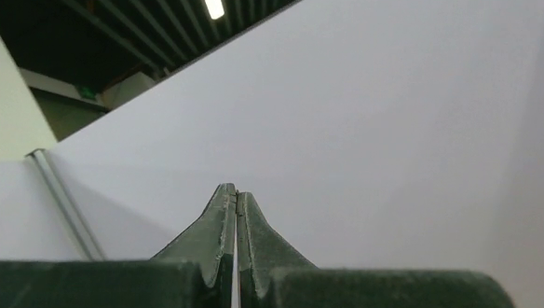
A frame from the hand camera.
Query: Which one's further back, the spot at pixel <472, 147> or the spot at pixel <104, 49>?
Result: the spot at pixel <104, 49>
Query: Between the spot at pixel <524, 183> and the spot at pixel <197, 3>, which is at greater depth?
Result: the spot at pixel <197, 3>
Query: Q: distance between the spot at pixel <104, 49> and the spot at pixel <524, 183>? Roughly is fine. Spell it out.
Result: three thousand five hundred thirty-six millimetres
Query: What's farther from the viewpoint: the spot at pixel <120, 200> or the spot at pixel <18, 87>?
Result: the spot at pixel <18, 87>
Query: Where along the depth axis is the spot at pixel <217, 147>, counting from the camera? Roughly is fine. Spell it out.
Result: seven hundred sixty-six millimetres
